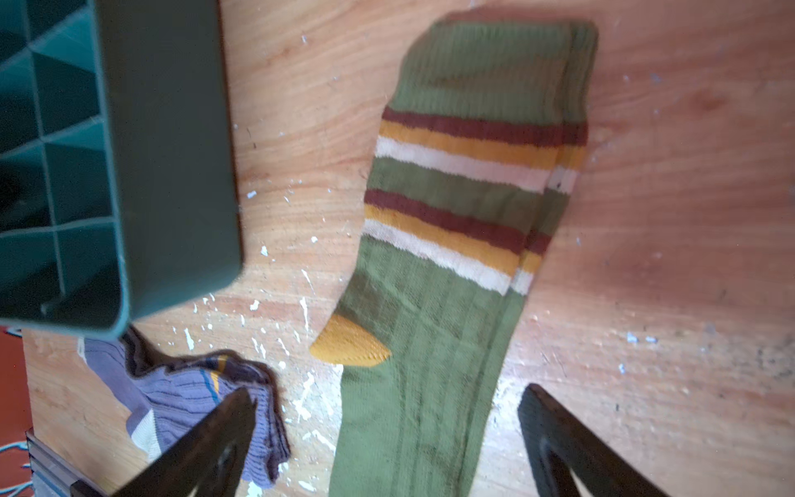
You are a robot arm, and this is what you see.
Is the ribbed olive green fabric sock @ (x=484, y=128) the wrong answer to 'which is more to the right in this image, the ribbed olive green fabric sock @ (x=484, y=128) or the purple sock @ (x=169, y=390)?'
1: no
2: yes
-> 1
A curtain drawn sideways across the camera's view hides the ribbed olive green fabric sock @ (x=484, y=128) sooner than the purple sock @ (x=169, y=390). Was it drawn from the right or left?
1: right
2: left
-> 1
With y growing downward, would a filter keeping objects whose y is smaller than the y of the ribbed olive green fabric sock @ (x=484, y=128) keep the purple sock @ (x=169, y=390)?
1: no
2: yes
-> 1
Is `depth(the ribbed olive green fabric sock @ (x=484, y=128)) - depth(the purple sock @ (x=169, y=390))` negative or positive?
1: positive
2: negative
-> 2
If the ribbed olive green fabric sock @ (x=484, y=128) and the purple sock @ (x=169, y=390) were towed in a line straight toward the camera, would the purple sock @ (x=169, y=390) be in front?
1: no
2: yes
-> 1
